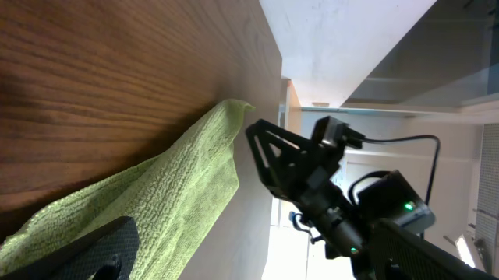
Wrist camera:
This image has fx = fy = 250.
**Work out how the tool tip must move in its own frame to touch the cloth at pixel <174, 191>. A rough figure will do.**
It's 6cm to the left, 5cm down and 9cm forward in the gripper's frame.

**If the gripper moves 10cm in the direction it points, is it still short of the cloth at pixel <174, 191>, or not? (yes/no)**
No

